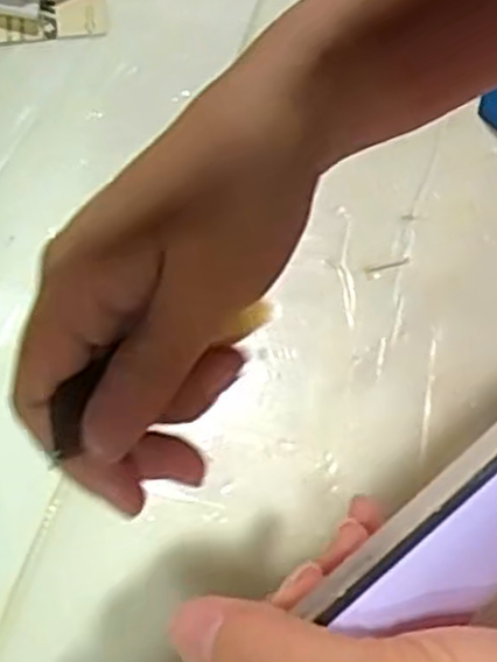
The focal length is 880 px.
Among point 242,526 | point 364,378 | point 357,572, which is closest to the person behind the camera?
point 357,572

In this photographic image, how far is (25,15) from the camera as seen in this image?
511 mm

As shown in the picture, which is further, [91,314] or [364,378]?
[364,378]

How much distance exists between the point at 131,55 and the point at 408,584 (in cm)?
37.6

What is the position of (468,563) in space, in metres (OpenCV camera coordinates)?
(0.052, 0.055, 0.217)

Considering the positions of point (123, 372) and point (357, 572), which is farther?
point (123, 372)

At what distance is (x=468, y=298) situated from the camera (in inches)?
15.13

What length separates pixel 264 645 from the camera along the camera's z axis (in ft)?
0.634

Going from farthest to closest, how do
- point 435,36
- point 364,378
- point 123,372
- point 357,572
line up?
point 364,378, point 435,36, point 123,372, point 357,572

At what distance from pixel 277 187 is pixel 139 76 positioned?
28.2 centimetres

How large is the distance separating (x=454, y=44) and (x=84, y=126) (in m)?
0.242

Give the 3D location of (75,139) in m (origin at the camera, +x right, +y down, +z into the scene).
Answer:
(-0.090, -0.100, 0.448)

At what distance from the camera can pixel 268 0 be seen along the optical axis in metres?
0.557

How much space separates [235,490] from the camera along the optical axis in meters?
0.319

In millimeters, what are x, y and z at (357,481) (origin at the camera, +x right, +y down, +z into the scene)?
(39, 54, 323)

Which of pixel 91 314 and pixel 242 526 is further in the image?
pixel 242 526

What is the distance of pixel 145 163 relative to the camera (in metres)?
0.239

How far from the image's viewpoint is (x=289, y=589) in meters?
0.222

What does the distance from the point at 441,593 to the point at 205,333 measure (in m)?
0.086

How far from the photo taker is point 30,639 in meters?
0.285

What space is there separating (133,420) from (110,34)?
34.4cm

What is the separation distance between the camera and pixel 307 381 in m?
0.352

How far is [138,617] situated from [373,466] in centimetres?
9.9
